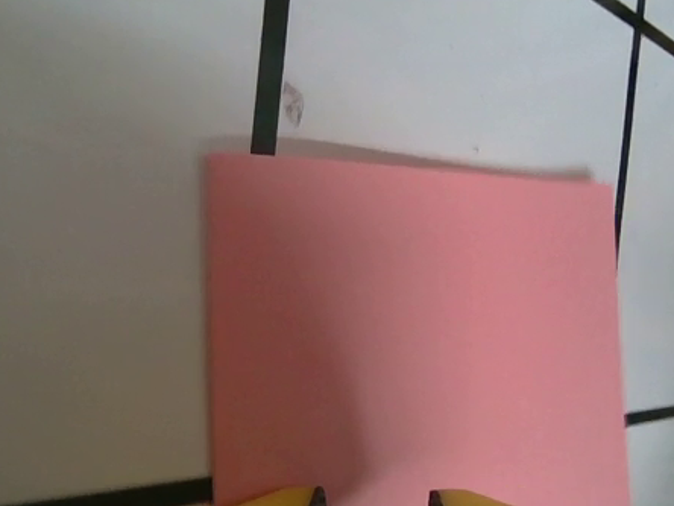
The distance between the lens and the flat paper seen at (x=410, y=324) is 10.4 centimetres.
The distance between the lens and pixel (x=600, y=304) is 14.1 centimetres.
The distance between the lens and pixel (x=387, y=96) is 10.0 centimetres.
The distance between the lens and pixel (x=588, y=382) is 13.9 centimetres.
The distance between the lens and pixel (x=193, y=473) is 8.2 centimetres.
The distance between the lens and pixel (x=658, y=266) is 16.0 centimetres.
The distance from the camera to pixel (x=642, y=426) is 16.0 centimetres.
